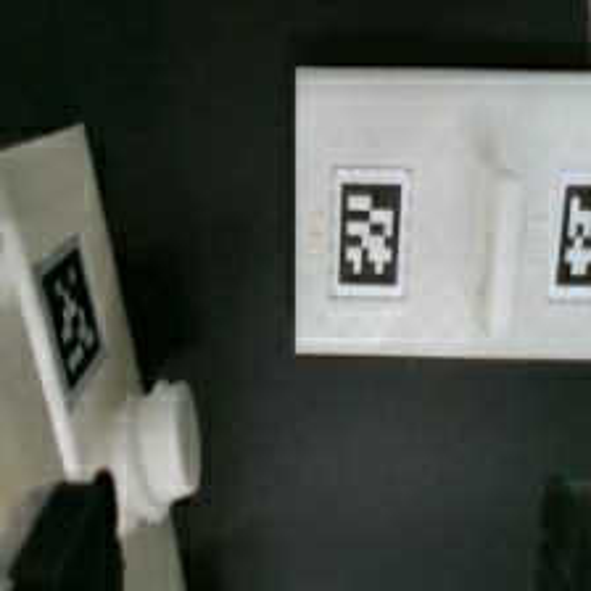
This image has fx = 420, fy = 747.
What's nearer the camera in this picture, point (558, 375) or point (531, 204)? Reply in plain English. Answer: Of point (558, 375) and point (531, 204), the lower depth value goes to point (531, 204).
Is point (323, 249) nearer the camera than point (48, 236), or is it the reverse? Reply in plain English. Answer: In the comparison between point (323, 249) and point (48, 236), the closer to the camera is point (48, 236).
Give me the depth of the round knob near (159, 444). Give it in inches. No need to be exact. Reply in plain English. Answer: Relative to the camera, the round knob near (159, 444) sits at a depth of 5in.
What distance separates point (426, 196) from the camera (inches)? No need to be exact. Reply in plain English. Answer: Along the camera's viewing axis, point (426, 196) is 5in out.
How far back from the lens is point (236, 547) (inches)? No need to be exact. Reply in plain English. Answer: The distance between the lens and point (236, 547) is 7in.
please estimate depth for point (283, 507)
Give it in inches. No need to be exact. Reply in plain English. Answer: The camera is separated from point (283, 507) by 7in.
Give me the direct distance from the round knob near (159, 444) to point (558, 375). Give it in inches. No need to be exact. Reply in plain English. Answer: Taking depth into account, the round knob near (159, 444) and point (558, 375) are 6in apart.
